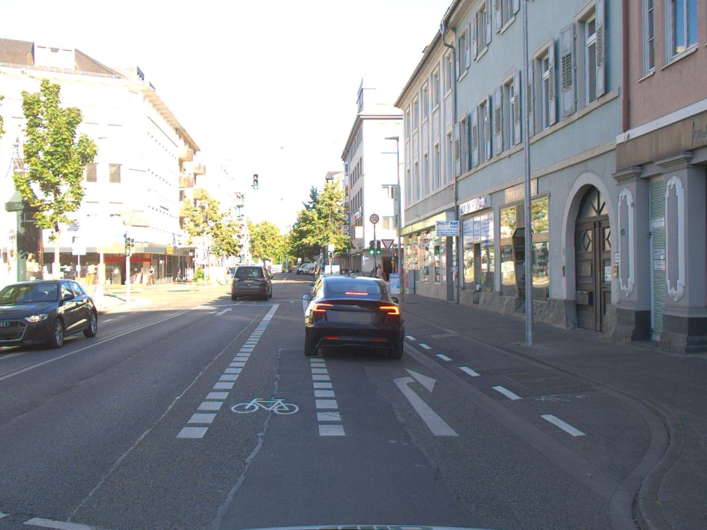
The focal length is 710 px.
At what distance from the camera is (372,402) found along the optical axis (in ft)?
28.3

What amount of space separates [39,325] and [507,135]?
15.1 meters

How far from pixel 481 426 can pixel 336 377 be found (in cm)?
364

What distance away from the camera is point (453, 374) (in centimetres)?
1132

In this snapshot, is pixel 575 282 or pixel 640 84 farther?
pixel 575 282

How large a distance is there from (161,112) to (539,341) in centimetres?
5971

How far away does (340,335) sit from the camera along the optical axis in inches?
481

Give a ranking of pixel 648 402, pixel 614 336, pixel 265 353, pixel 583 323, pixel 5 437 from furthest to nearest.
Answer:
pixel 583 323 → pixel 614 336 → pixel 265 353 → pixel 648 402 → pixel 5 437

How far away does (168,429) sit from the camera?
23.2 feet

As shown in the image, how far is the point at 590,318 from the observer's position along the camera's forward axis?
17.1 m

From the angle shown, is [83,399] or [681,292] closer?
[83,399]

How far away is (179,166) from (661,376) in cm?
7447

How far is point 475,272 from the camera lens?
2705 cm

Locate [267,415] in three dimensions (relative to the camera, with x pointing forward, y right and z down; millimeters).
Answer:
(7833, -940, 1583)

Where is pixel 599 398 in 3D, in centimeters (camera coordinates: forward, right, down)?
(860, 294, 151)

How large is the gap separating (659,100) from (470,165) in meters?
14.4

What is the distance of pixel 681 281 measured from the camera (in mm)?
12377

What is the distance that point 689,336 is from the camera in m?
12.1

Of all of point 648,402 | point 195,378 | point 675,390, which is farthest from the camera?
point 195,378

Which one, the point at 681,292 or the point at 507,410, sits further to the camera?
the point at 681,292

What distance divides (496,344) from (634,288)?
288 centimetres

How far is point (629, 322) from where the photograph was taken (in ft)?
46.8

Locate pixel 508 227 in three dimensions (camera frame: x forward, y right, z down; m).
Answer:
(23.64, 5.11, -1.19)
